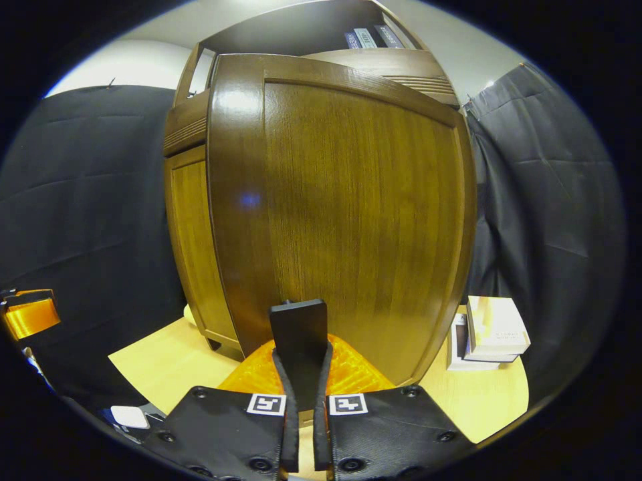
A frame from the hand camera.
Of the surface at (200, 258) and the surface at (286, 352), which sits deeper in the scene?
The surface at (200, 258)

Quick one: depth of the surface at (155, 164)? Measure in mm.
831 mm

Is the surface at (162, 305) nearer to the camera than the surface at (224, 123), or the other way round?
The surface at (224, 123)

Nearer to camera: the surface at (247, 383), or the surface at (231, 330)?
The surface at (247, 383)

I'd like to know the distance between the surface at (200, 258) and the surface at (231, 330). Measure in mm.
206 mm

